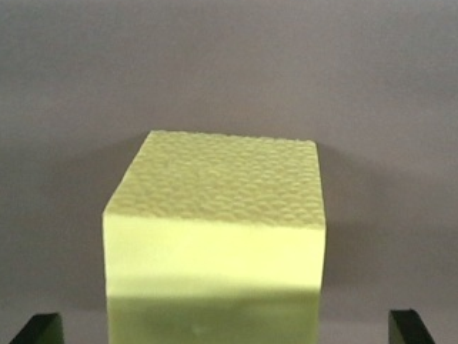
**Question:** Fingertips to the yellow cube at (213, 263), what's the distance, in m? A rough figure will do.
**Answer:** 0.04 m from the fingertips.

